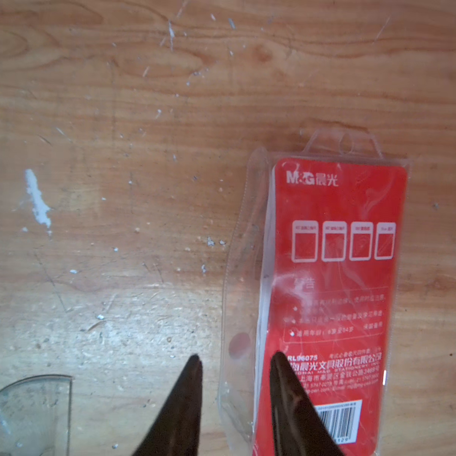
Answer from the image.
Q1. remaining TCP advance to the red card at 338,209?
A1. 0.054 m from the fingertips.

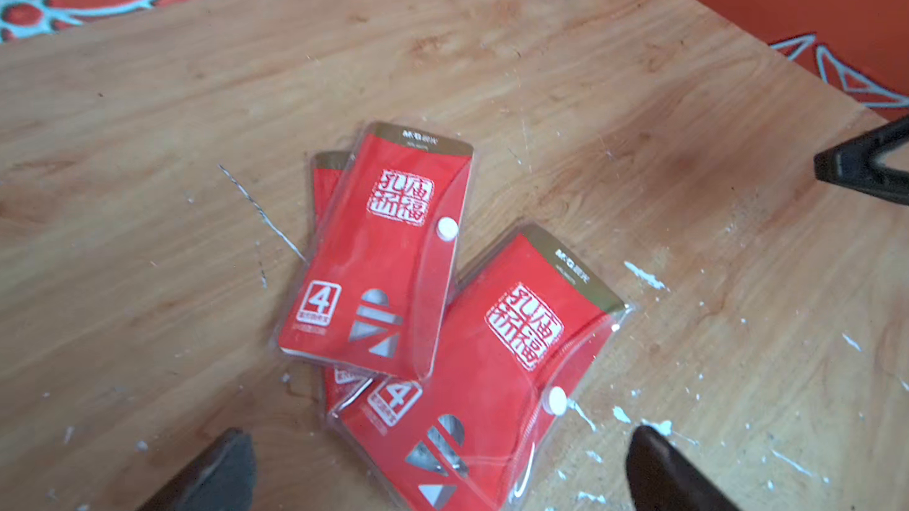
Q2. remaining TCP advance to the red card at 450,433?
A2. 0.068 m from the fingertips.

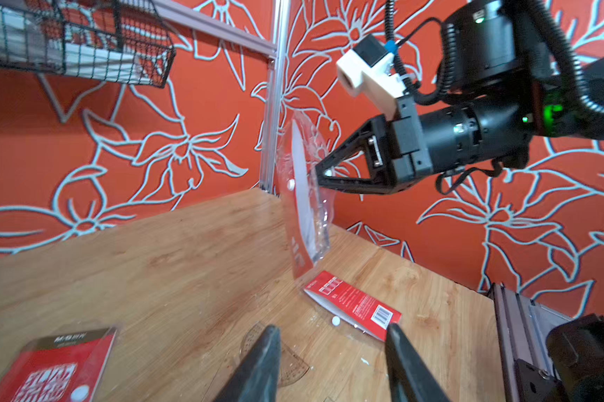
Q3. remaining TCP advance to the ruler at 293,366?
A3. 0.117 m from the fingertips.

